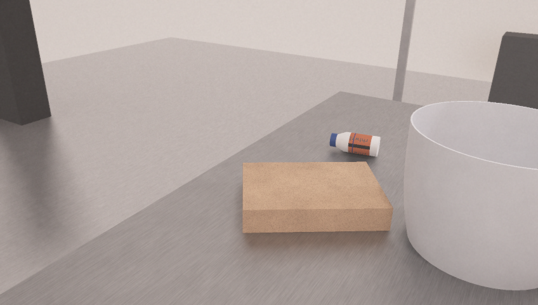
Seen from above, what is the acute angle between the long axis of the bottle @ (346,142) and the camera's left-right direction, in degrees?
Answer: 21
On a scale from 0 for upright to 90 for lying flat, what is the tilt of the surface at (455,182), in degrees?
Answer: 1
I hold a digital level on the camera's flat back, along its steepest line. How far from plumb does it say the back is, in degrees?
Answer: 24
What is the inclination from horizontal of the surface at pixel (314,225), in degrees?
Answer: 90
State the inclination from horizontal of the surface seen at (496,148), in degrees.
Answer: 86
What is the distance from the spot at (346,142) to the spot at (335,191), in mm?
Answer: 249
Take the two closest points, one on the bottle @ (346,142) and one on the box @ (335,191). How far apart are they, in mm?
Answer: 109
